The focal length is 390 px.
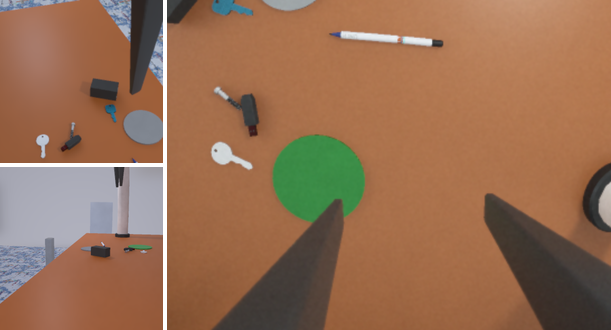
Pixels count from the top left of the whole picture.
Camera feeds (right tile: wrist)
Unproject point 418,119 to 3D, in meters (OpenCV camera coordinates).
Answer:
(0.031, -0.048, 0.405)

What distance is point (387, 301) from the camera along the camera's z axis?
0.473m

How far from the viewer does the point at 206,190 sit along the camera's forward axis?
1.396 feet

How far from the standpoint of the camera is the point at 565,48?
38.4 cm

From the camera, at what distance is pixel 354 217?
0.437 m

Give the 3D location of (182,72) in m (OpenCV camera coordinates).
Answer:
(-0.233, -0.098, 0.384)

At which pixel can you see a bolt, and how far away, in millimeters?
[226,98], 386 millimeters

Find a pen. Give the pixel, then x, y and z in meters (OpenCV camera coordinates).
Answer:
(389, 38), at (0.000, -0.127, 0.372)

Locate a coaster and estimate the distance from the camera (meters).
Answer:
(317, 175), 0.417 meters

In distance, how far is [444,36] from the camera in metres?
0.380

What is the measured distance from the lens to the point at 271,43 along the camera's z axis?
378 mm

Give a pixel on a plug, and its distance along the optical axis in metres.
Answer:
[250, 114], 0.386 metres

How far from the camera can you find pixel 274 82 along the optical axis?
390 millimetres

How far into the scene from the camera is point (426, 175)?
1.391ft

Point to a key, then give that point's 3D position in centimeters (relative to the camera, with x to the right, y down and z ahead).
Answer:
[228,154], at (-18.0, -0.8, 40.9)
